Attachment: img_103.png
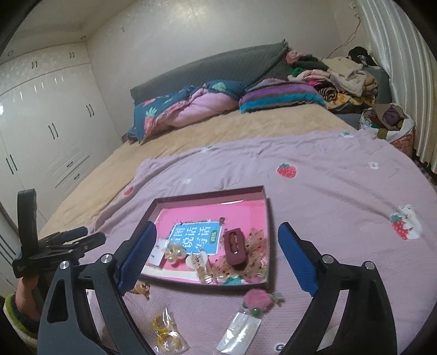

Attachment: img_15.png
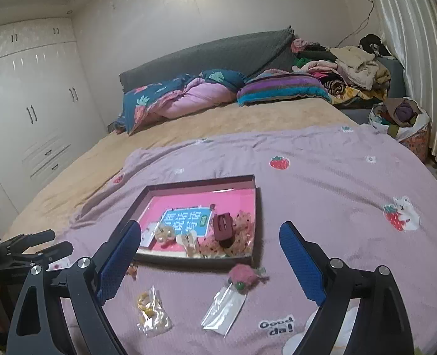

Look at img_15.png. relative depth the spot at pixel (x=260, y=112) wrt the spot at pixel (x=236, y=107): -9.0 in
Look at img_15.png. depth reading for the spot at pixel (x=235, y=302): 9.2 in
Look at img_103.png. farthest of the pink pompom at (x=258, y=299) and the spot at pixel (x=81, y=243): the pink pompom at (x=258, y=299)
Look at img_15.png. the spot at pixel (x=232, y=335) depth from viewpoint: 7.6 in
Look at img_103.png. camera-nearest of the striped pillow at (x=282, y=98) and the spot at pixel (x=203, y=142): the spot at pixel (x=203, y=142)
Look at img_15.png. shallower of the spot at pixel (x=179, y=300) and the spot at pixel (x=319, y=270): the spot at pixel (x=319, y=270)
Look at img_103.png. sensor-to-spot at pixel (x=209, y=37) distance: 62.2 in
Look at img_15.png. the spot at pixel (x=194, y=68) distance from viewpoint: 73.7 in
